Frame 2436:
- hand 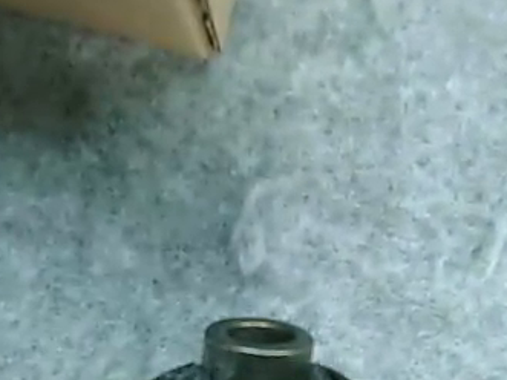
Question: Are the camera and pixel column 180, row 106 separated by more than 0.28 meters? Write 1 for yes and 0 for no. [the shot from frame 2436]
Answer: 0

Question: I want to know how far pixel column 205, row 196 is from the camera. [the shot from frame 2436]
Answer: 0.153 meters

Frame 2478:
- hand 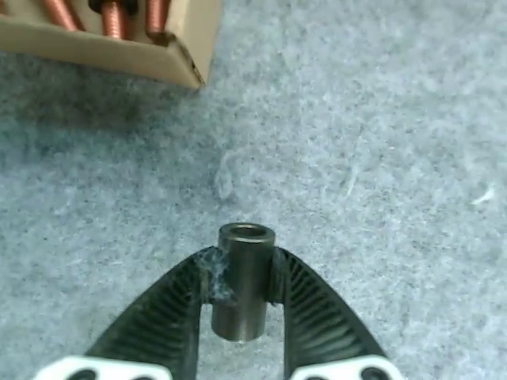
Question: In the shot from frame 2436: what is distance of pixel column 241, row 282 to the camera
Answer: 0.152 meters

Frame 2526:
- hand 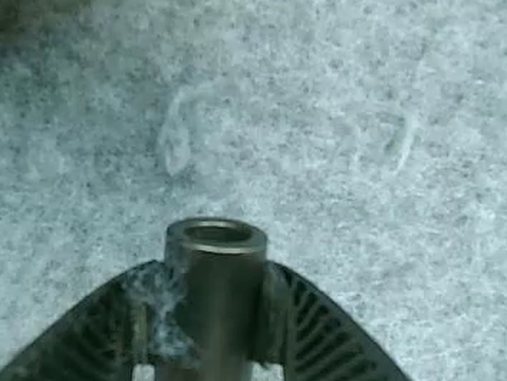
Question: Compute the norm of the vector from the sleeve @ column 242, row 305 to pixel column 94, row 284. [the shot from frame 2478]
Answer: 0.077 meters

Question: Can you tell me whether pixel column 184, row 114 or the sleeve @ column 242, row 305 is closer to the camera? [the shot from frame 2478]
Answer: the sleeve @ column 242, row 305

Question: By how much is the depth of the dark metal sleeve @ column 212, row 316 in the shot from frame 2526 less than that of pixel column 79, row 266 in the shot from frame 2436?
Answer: 0.041 meters

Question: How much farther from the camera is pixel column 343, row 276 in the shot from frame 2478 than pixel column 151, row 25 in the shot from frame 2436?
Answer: 0.021 meters

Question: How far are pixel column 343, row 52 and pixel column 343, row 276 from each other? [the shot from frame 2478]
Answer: 0.096 meters

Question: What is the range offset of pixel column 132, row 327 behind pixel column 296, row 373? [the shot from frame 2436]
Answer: 0.043 meters

